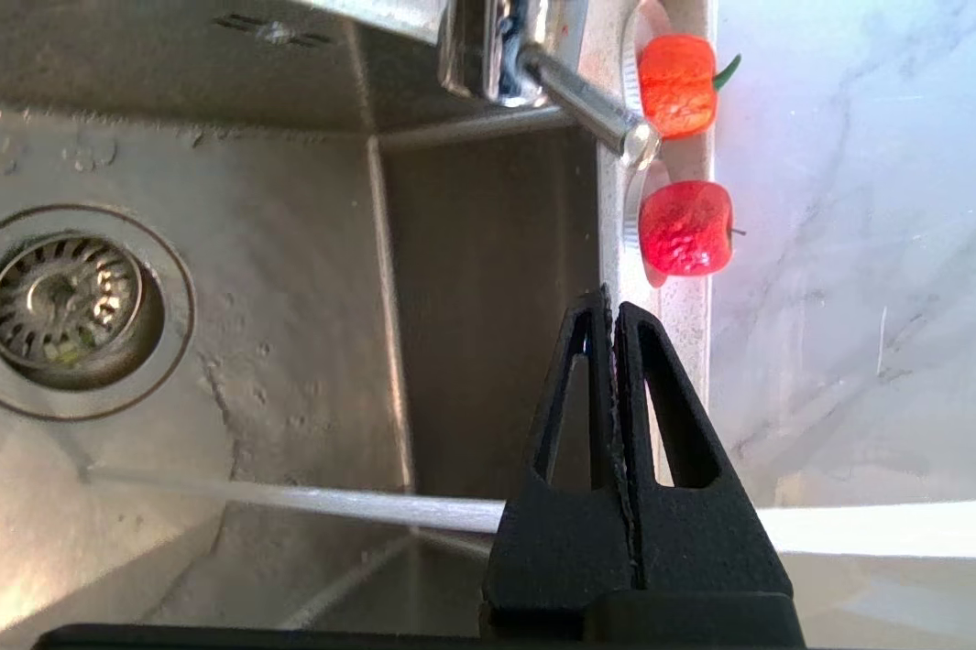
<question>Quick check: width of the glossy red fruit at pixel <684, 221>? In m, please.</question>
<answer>0.073 meters</answer>
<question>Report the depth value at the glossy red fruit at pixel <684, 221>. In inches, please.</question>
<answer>18.5 inches</answer>
